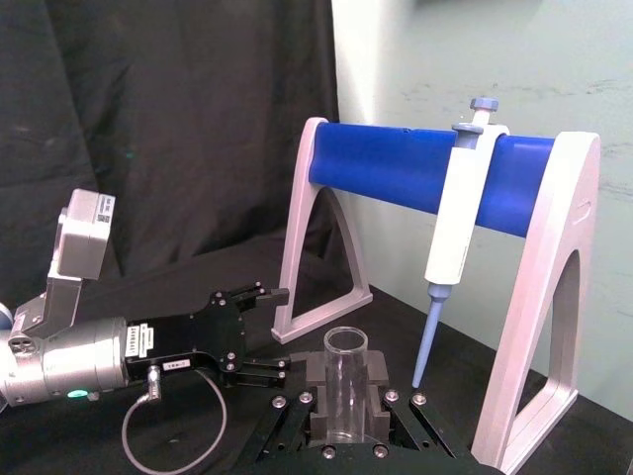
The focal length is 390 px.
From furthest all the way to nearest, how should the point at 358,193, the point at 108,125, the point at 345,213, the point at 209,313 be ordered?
1. the point at 108,125
2. the point at 345,213
3. the point at 358,193
4. the point at 209,313

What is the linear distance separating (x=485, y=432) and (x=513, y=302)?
0.11 meters

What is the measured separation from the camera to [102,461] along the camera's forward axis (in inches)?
14.04

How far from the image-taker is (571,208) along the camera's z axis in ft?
0.81

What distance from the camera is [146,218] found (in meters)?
0.71

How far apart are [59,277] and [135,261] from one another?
1.710 feet

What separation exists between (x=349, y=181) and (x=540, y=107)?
424mm

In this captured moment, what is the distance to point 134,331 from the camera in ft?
1.06

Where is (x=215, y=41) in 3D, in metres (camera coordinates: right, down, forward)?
(-0.175, -0.344, 0.674)

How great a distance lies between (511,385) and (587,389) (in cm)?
57.8

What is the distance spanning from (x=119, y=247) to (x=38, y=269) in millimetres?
126

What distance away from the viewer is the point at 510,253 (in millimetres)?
745

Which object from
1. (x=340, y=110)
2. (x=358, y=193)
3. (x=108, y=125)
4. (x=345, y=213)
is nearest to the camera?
(x=358, y=193)

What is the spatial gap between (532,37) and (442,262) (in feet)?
1.72

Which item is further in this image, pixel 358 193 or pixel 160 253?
pixel 160 253

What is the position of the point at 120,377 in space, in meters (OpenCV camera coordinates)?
(-0.153, 0.109, 0.303)

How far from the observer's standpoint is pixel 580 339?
1.144ft

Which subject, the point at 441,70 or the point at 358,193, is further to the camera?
the point at 441,70

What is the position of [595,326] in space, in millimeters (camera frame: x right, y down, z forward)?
(478, 150, 658)

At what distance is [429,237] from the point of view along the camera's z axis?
0.90 meters

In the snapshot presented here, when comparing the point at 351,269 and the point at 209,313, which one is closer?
the point at 209,313

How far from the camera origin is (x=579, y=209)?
0.26 m

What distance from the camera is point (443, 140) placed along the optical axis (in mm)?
324
